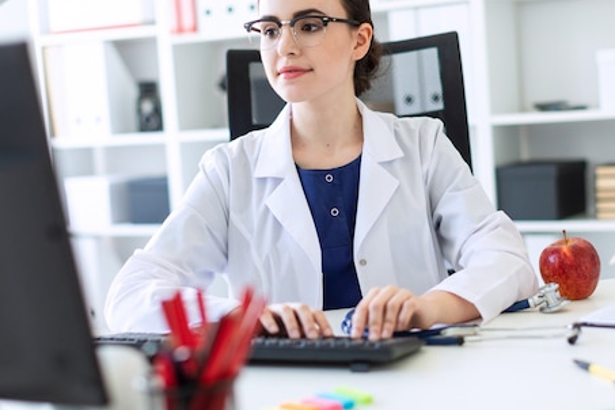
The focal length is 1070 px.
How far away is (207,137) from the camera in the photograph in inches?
150

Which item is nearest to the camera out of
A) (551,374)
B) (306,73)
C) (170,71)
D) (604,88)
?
(551,374)

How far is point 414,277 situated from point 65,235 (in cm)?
123

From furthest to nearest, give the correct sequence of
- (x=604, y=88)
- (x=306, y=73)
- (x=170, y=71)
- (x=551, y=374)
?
(x=170, y=71), (x=604, y=88), (x=306, y=73), (x=551, y=374)

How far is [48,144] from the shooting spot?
2.88 ft

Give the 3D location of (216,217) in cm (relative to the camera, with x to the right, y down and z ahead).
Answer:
(-17, 2, 201)

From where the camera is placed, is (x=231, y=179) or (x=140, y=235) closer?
(x=231, y=179)

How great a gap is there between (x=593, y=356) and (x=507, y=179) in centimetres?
202

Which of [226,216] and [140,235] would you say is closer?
[226,216]

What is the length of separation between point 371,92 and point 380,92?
0.8 inches

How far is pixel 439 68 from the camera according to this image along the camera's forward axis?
229 cm

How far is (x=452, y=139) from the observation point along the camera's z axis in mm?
2282

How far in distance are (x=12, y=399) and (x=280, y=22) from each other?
1190 mm

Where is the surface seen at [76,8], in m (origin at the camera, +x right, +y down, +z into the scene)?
(-0.87, -0.74, 4.03)

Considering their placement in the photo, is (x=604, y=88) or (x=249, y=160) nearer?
(x=249, y=160)

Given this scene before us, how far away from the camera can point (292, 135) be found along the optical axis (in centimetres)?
213

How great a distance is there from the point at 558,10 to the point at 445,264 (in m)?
1.67

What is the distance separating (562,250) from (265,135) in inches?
25.9

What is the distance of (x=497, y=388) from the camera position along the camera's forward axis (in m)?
1.23

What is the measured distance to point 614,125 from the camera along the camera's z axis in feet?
11.5

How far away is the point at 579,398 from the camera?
117cm

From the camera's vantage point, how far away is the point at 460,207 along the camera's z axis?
1968 millimetres

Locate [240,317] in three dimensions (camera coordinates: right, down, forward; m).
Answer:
(-0.06, 0.10, 0.96)
